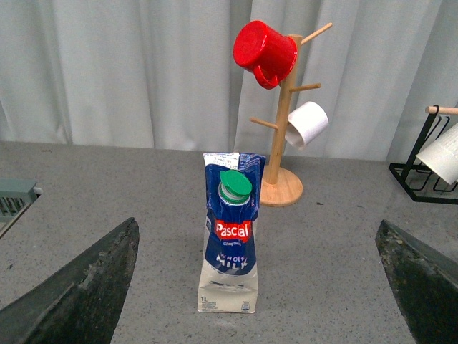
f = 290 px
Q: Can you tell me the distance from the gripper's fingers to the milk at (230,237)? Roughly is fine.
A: 17 cm
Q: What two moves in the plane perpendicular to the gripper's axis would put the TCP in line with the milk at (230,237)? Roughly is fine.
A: 1 cm left, 12 cm down
